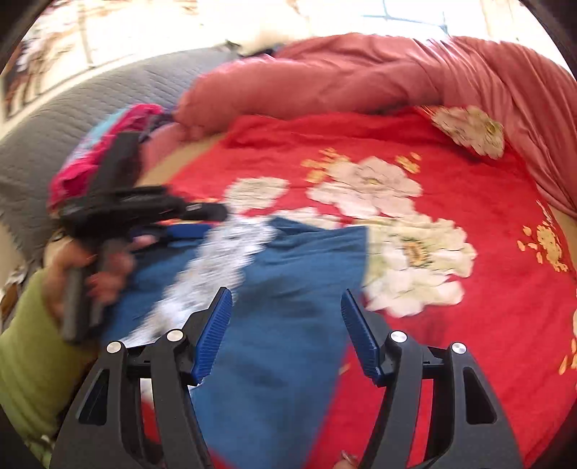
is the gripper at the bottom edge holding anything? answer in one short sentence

no, its fingers are open with nothing gripped between them.

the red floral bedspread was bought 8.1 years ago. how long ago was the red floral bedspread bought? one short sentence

it was bought 8.1 years ago.

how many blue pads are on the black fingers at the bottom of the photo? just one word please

two

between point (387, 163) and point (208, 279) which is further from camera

point (387, 163)

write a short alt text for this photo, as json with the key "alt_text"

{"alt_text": "a blue piece of cloth with white lacy trim laid out on a red floral bedspread"}

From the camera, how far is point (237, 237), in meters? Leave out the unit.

0.243

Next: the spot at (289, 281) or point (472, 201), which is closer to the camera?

spot at (289, 281)

